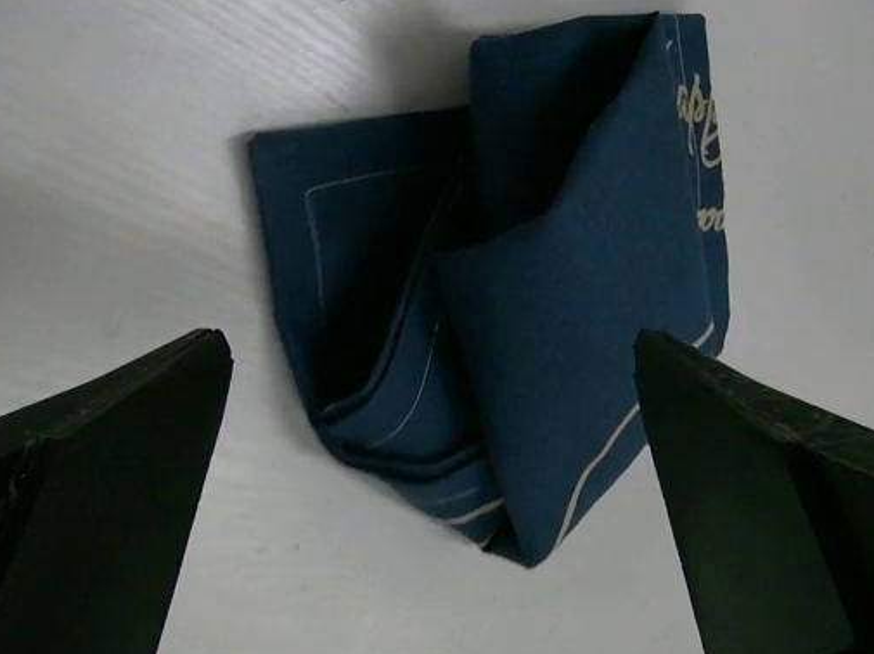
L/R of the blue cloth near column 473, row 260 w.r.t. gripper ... Right.
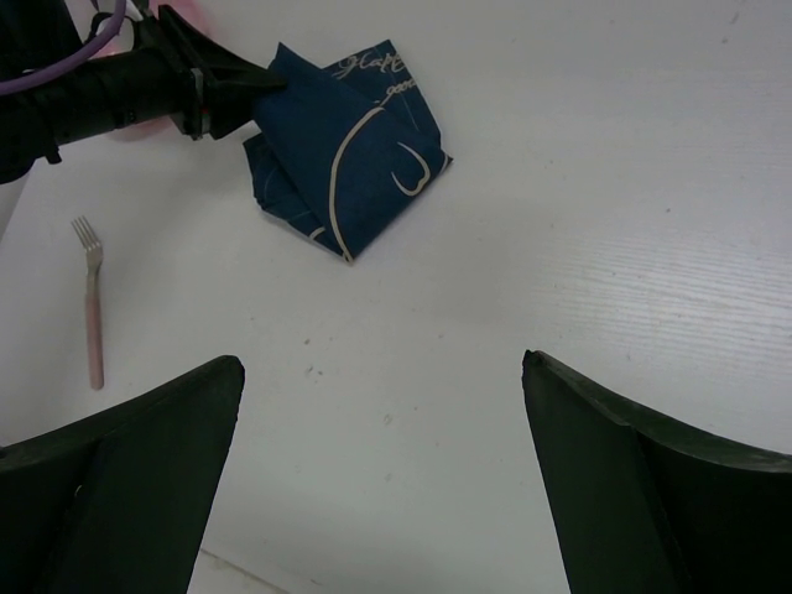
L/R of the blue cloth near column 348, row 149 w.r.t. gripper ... Left.
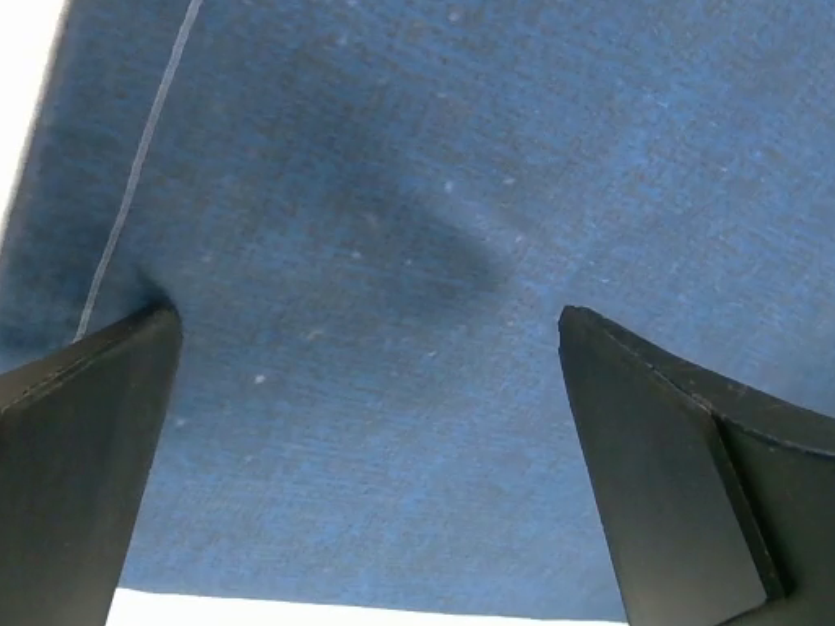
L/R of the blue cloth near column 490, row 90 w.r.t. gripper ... Right.
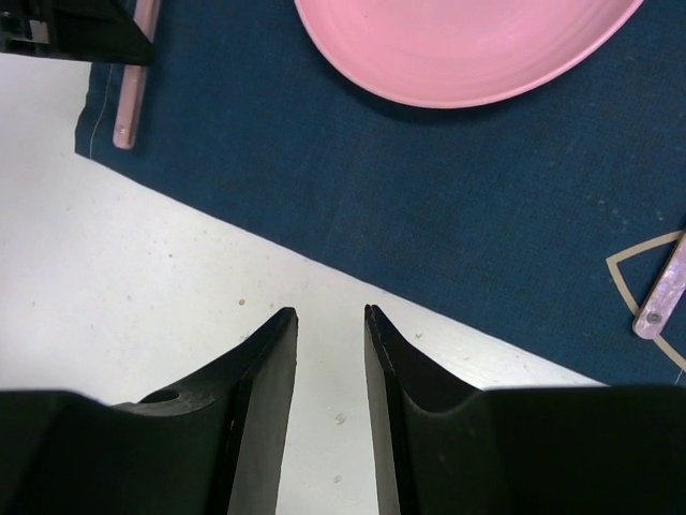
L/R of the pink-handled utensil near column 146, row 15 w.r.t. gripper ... Left.
